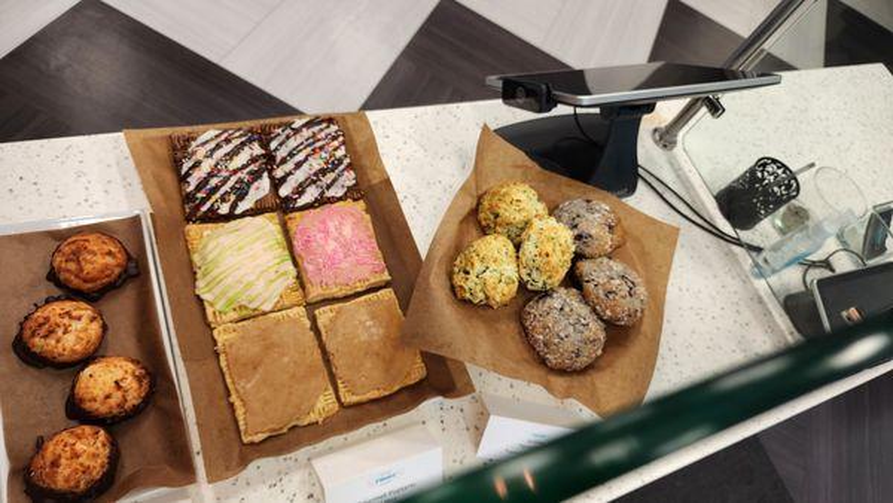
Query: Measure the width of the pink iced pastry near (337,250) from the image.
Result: 3.6 inches
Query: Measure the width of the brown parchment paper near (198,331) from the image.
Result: 12.4 inches
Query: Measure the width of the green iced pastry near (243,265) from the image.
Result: 3.8 inches
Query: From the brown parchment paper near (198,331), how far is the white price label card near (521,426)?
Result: 11.9 inches
